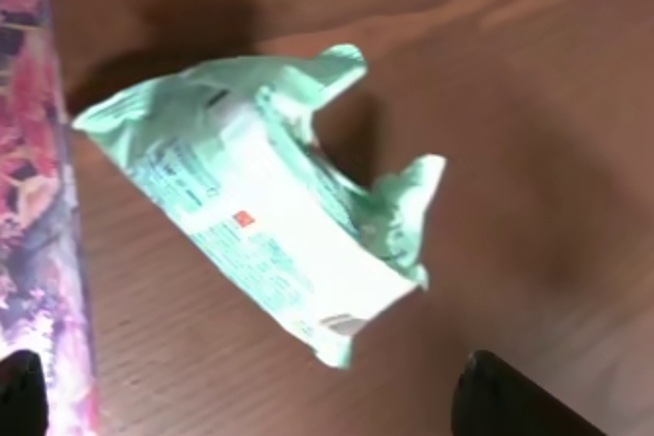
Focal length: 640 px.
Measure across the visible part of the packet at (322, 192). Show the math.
Physical size ≈ 9.2 cm
Opposite edges: (195, 67), (416, 286)
Apparent size = sqrt((416 - 195)^2 + (286 - 67)^2) = 311 px
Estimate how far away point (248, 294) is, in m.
0.197
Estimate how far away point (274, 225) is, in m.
0.174
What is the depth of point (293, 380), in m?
0.226
